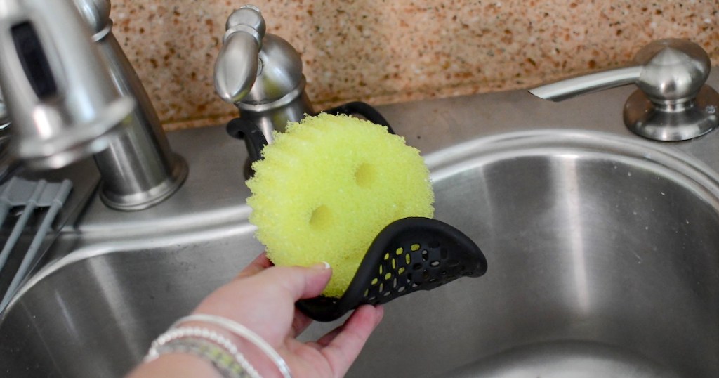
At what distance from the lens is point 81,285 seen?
58 cm

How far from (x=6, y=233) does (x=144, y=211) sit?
0.12 m

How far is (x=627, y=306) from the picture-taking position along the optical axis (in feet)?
1.91

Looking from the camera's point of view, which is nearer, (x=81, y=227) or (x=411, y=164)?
(x=411, y=164)

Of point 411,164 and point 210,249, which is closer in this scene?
point 411,164

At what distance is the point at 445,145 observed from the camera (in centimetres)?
59

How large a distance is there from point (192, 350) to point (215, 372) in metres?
0.02

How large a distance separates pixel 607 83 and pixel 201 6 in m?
0.36

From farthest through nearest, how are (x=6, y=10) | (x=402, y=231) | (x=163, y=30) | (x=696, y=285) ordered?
(x=163, y=30)
(x=696, y=285)
(x=402, y=231)
(x=6, y=10)

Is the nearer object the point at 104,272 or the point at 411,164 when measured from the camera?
the point at 411,164

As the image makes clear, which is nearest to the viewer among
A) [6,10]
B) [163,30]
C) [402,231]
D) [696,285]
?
[6,10]

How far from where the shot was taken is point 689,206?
0.50 meters

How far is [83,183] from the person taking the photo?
63 centimetres

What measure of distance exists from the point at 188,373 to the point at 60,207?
0.33 metres

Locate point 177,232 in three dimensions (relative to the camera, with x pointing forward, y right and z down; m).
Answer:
(0.57, -0.16, 0.04)

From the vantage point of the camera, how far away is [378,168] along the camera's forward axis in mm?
448

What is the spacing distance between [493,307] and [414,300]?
8 cm

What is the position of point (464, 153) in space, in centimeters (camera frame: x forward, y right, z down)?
(59, 9, -3)

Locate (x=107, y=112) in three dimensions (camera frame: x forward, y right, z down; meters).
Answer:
(0.31, -0.12, -0.04)

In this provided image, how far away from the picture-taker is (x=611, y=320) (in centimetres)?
59

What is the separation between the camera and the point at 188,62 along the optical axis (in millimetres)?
642

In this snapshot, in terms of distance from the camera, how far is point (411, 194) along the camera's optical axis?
1.49 feet

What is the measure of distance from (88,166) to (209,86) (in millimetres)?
141
